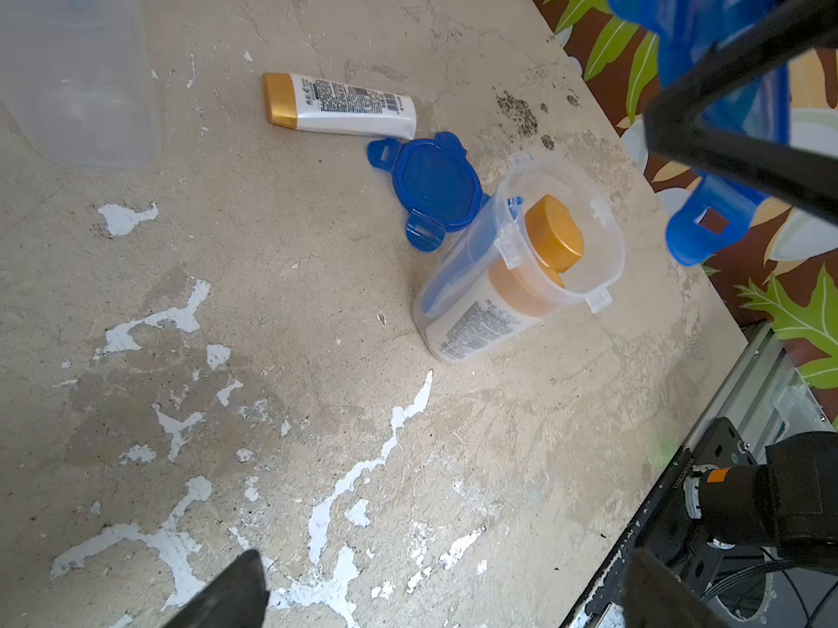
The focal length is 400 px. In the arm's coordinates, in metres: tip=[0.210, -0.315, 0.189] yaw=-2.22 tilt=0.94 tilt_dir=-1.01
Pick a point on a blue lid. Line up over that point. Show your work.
Blue lid: pixel (442, 196)
Where the gripper would land: (317, 545)
Error right in the picture ≈ 0.075 m
Error up in the picture ≈ 0.264 m
Picture right, in the arm's axes = (cos(yaw), sin(yaw)) = (cos(-2.22), sin(-2.22)) = (-0.605, -0.797)
Picture up, in the arm's axes = (-sin(yaw), cos(yaw)) = (0.797, -0.605)
Move = error right * picture right + error up * picture up = 0.075 * (-0.605, -0.797) + 0.264 * (0.797, -0.605) = (0.165, -0.219) m
Target = tip + move = (0.210, -0.315) + (0.165, -0.219) = (0.375, -0.534) m
Distance to move = sqrt(0.165^2 + (-0.219)^2) = 0.274 m
Lined up before the move (within 0.02 m)? 0.274 >= 0.02, so no
